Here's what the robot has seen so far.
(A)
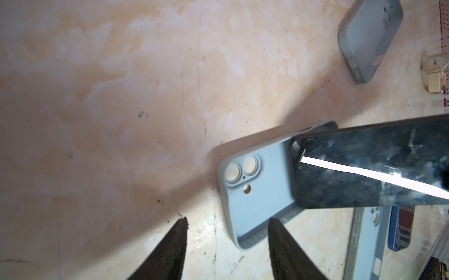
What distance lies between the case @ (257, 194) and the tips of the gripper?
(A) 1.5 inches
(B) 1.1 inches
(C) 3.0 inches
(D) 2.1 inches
D
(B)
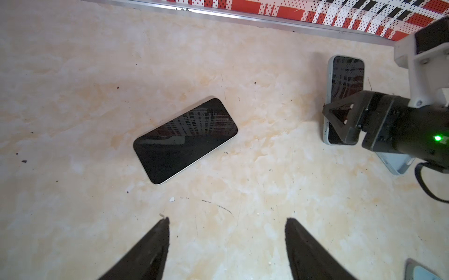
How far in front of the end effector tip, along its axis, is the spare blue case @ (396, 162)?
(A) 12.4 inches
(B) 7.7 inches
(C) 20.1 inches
B
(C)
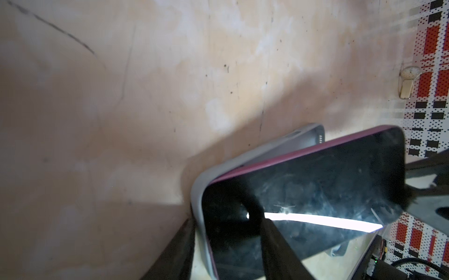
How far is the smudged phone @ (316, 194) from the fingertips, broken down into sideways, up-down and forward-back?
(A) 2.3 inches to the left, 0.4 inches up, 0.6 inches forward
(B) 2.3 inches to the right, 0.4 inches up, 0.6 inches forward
B
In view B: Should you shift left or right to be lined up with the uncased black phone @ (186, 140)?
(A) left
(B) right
A
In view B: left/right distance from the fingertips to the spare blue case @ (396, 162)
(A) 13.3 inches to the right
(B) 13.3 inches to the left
A
